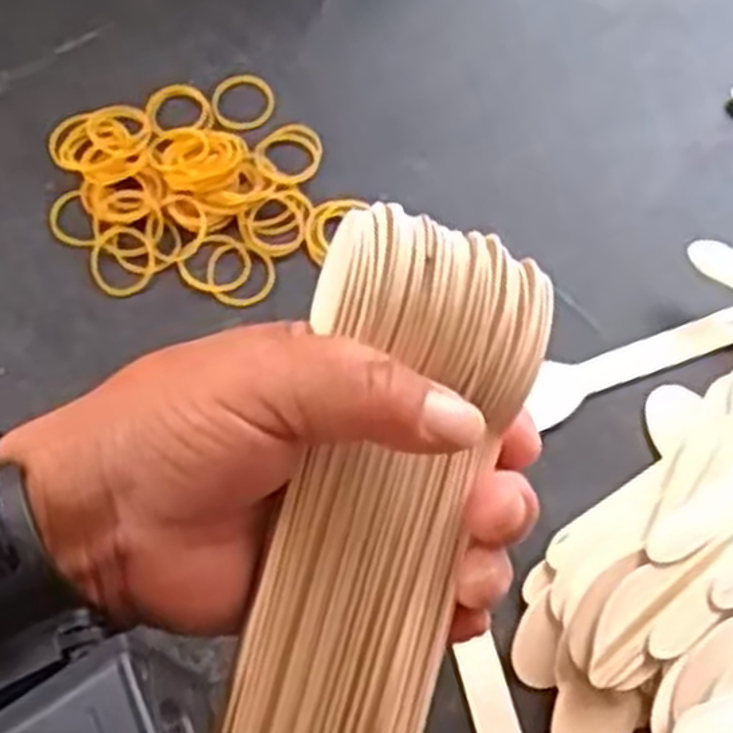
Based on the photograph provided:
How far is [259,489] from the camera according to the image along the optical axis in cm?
25.2

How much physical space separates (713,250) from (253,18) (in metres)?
0.245

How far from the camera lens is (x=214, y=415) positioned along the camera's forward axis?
240 mm

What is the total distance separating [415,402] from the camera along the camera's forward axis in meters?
0.246

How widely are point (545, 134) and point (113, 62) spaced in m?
0.207

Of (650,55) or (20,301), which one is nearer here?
(20,301)

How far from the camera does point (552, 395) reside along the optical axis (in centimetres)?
41.1

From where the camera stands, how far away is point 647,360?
424 millimetres

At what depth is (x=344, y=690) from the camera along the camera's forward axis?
0.898 ft

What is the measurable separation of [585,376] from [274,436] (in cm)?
20.9

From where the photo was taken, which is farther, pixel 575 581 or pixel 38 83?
pixel 38 83

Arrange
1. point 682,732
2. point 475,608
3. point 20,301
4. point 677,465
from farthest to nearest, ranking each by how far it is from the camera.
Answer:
1. point 20,301
2. point 677,465
3. point 682,732
4. point 475,608

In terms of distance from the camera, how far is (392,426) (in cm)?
24.5

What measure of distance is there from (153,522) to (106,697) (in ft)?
0.137

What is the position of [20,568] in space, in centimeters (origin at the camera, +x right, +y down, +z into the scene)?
(-8.3, 4.8, 24.0)

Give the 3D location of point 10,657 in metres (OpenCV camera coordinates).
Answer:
(-0.090, 0.073, 0.253)

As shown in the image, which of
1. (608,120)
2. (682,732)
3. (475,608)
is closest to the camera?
(475,608)

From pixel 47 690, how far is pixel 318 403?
0.305 feet

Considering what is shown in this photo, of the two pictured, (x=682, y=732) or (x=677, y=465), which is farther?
(x=677, y=465)

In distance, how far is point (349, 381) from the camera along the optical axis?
241mm

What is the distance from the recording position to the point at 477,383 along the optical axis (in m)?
0.268

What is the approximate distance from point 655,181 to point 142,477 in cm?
30.4

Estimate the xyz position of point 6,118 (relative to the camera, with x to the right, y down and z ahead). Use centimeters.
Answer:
(-16.7, -11.5, 46.2)
